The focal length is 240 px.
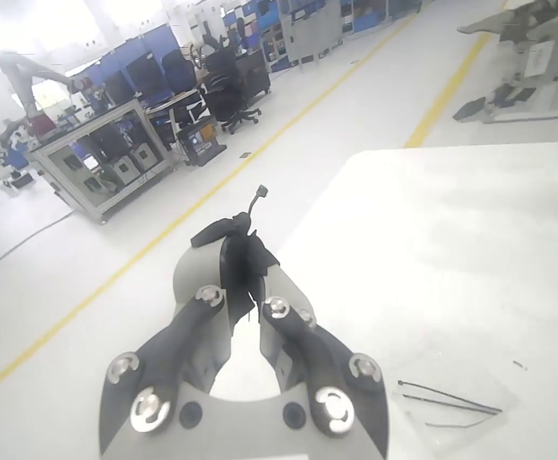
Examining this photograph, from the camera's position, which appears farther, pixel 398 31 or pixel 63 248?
pixel 398 31

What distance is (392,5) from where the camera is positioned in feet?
18.59

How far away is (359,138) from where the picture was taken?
7.627ft

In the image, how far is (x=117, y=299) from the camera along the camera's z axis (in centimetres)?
159.0

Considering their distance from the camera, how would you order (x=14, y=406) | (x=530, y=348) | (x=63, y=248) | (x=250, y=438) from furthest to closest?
(x=63, y=248)
(x=14, y=406)
(x=530, y=348)
(x=250, y=438)

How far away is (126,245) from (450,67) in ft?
12.26

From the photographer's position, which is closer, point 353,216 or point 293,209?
point 353,216

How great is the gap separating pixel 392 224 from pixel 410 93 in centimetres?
274.9

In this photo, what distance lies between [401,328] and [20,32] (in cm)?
838.8

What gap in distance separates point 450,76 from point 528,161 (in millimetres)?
2796

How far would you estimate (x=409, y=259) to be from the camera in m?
0.47

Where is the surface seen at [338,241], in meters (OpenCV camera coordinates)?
(0.124, 0.027, 0.549)

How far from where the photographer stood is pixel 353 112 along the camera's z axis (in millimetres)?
2789

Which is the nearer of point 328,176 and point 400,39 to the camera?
point 328,176

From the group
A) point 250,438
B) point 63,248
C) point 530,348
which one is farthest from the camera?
point 63,248

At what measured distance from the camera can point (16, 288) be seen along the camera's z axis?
81.43 inches

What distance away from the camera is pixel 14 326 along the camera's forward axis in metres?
1.64

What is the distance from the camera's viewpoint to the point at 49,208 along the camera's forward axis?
3.74 metres

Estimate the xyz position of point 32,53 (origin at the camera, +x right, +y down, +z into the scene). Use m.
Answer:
(-5.424, -3.863, 4.809)

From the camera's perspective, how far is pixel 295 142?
8.842ft

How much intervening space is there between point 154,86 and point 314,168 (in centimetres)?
219.4

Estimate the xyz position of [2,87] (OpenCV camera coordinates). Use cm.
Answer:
(-697.2, -359.0, 535.2)

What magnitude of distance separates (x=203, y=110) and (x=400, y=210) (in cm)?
379.3
